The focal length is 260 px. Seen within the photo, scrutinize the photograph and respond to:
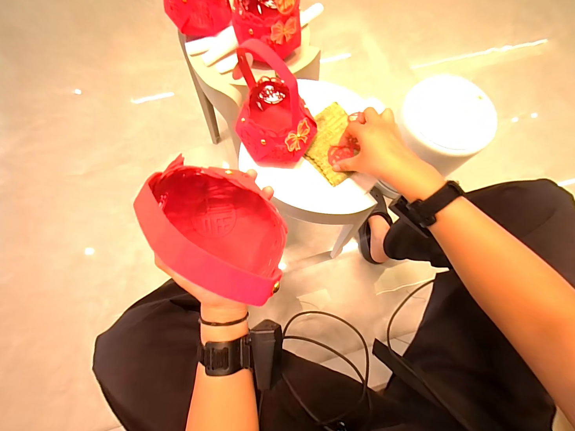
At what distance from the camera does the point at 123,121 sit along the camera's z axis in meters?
0.98

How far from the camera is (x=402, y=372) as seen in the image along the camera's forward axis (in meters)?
0.43

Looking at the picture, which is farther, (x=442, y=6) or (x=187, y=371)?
(x=442, y=6)

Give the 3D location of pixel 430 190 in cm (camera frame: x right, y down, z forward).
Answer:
(17.2, -3.0, 31.4)

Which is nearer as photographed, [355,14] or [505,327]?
[505,327]

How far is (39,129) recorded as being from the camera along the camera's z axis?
100.2cm

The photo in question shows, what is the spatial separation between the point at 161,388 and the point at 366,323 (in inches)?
25.66

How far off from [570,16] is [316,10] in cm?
135.3

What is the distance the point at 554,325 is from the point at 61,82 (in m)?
1.53

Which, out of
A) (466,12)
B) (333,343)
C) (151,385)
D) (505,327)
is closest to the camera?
(505,327)

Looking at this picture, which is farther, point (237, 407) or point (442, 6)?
point (442, 6)

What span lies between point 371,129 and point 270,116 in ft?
0.61

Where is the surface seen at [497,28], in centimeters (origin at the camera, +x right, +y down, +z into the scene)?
(90.1, -80.5, 112.1)

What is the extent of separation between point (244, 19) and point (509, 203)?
503 millimetres

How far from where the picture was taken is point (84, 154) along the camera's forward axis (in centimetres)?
99.4

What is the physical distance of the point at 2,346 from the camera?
772mm

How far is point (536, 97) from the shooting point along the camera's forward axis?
101.2 centimetres

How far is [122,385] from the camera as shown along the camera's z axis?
313mm

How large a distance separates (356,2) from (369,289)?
1221 millimetres

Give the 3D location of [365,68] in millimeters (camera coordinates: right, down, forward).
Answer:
(328, -615, 1092)

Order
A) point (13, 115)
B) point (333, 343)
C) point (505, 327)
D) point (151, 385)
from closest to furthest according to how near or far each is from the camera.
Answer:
point (505, 327), point (151, 385), point (333, 343), point (13, 115)

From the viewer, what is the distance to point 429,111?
2.177 ft

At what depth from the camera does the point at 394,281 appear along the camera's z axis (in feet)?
2.78
